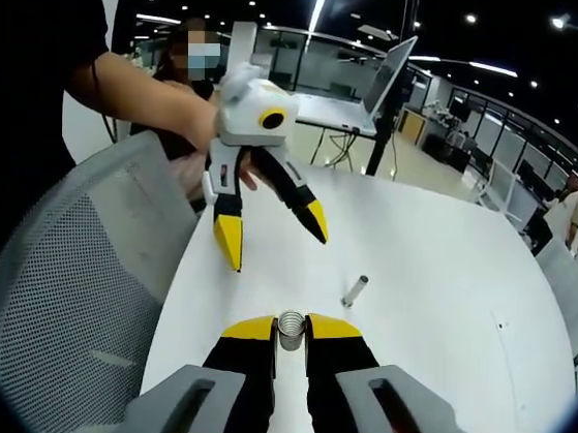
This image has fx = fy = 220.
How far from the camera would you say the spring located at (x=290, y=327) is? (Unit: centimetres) 11.1
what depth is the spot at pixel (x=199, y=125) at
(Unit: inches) 9.0
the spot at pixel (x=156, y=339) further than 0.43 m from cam no
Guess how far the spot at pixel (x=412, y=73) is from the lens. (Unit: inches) 165.0
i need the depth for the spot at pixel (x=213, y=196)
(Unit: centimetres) 18.0
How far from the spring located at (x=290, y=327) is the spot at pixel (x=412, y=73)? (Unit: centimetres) 647.7
